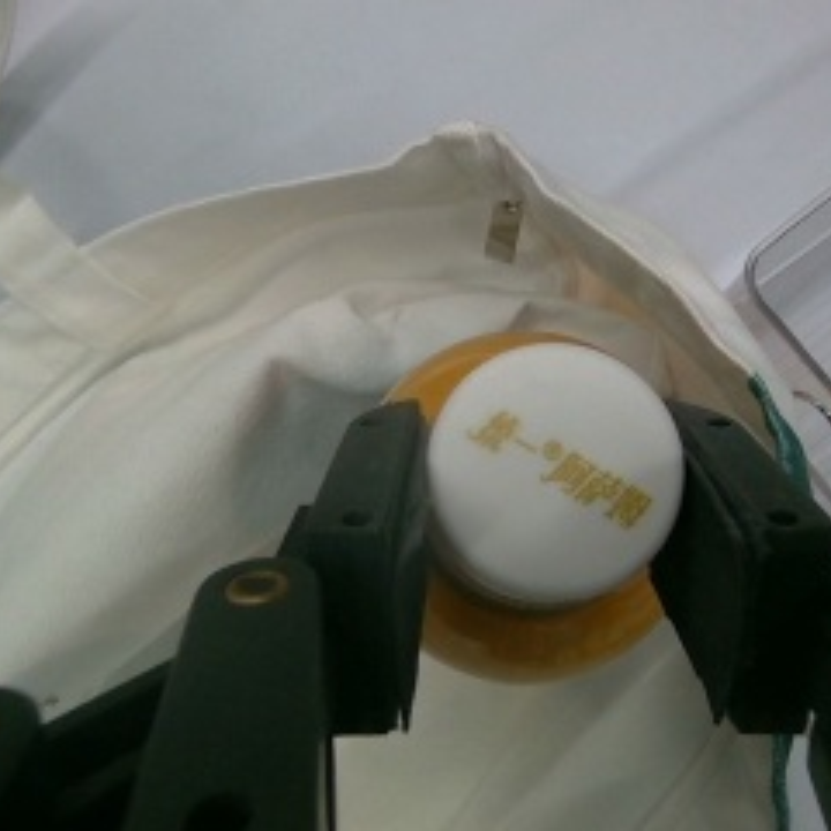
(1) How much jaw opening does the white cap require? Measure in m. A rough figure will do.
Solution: About 0.03 meters
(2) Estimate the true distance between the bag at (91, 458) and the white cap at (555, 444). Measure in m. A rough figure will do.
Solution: About 0.12 meters
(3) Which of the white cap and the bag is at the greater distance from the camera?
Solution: The bag
